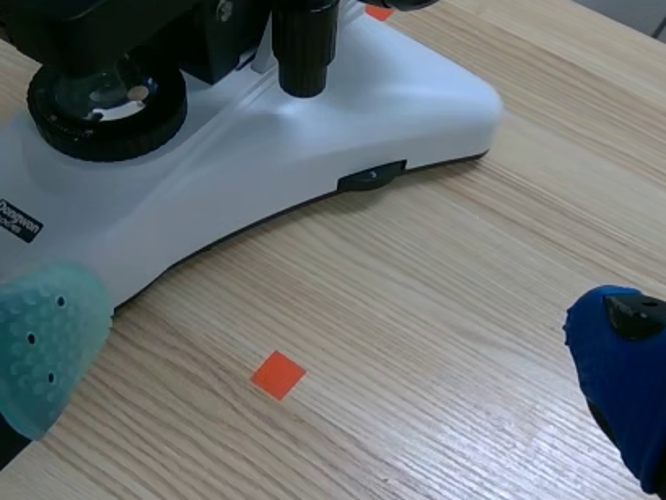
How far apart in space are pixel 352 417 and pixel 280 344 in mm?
50

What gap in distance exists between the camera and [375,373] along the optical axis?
1.001ft

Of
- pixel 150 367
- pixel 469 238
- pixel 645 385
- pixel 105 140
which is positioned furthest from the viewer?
pixel 469 238

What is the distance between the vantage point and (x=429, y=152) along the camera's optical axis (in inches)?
14.13

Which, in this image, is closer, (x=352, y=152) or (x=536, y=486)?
(x=536, y=486)

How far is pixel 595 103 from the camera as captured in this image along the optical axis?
0.432 meters

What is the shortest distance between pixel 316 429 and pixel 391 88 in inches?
7.05

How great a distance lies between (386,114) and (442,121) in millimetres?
35

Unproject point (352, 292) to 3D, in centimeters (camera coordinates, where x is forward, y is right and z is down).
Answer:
(33.1, 1.1, 2.2)

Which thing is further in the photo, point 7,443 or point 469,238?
point 469,238

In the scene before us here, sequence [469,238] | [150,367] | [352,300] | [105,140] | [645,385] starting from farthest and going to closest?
[469,238] → [352,300] → [150,367] → [105,140] → [645,385]

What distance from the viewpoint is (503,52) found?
456 mm

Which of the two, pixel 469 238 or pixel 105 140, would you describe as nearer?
pixel 105 140

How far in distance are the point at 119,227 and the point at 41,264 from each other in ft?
0.111

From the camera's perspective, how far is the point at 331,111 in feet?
1.067

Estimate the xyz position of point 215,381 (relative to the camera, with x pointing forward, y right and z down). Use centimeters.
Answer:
(29.8, -5.4, 6.1)

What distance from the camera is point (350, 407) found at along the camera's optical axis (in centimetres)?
29.4

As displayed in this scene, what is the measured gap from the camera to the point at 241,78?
308 mm

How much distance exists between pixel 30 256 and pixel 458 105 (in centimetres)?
22.6

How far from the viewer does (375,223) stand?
1.173 feet

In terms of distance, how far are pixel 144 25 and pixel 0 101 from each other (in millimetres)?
256

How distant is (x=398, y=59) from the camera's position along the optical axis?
353 mm

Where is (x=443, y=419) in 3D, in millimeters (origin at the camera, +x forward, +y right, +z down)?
(293, 52, 80)
